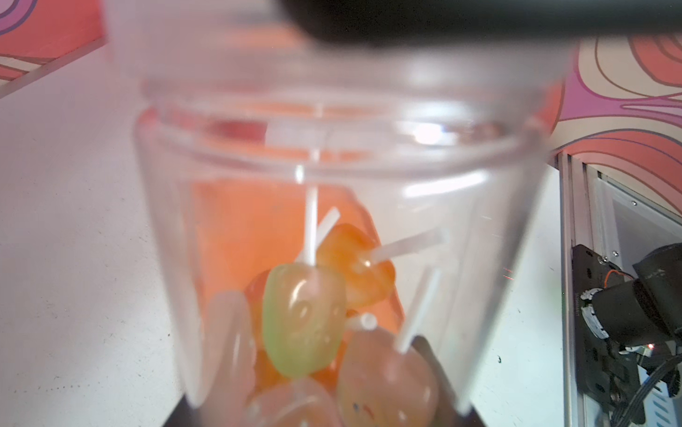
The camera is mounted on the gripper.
farther item, the spot at pixel x=99, y=220 vs the spot at pixel x=79, y=48	The spot at pixel x=79, y=48.
the spot at pixel x=499, y=386 to the spot at pixel x=99, y=220 dist	0.441 metres.
the spot at pixel x=540, y=380 distance from lens	0.386 metres.
sensor-to-spot at pixel x=670, y=292 distance	0.367 metres.
the spot at pixel x=540, y=380 → the spot at pixel x=670, y=292 length	0.150 metres.
the spot at pixel x=499, y=386 z distance from camera	0.364 metres.
the spot at pixel x=138, y=247 observed depth	0.290 metres.
the spot at pixel x=12, y=189 camera distance	0.270 metres.
